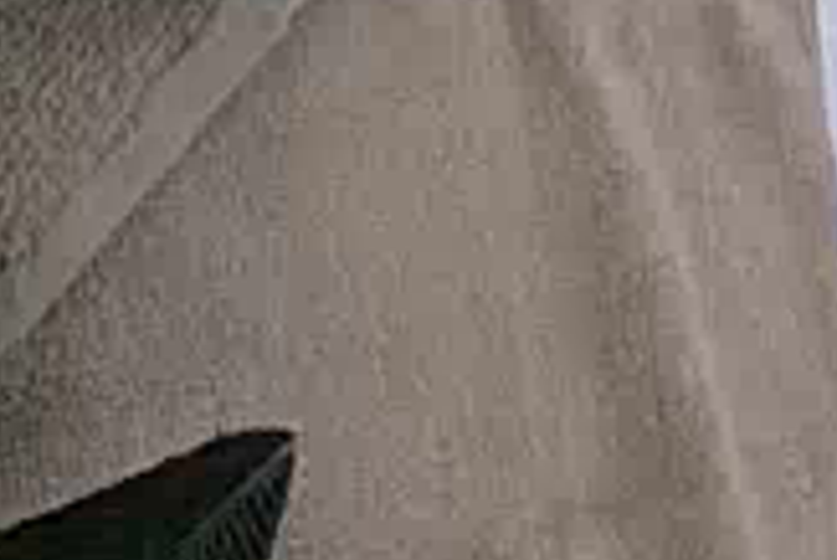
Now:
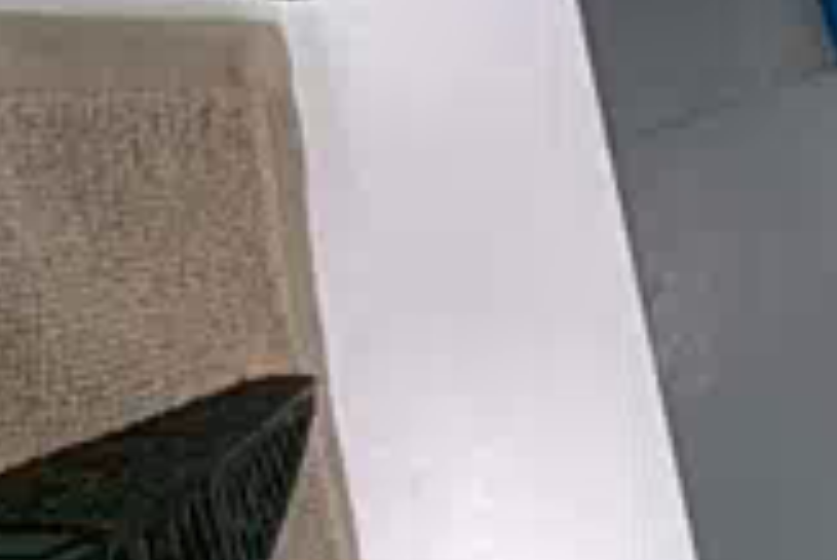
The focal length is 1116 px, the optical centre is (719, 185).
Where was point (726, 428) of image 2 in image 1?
hidden
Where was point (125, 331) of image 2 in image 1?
[790, 6]
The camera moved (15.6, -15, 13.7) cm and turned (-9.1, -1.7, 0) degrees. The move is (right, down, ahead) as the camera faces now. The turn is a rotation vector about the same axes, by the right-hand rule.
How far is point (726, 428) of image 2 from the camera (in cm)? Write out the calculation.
Match in image 1: hidden, so can't triangulate
Depth by eye ~ 169.7 cm
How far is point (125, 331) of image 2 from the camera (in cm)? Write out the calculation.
Match in image 1: (790, 6)
Lens distortion: small
Corrected for the turn = (790, 6) rotated by (9.1, 1.7, 0) degrees = (827, -183)
Parallax in x = 827 - 125 = 702 px
Pixels from centre = 827 - 719 = 108 px
Depth = (focal length * move right - pixels from centre * move ahead) / parallax = (1116 * 15.6 - 108 * 13.7) / 702 = (17409.6 - 1479.6) / 702 = 15930 / 702 = 22.7 cm
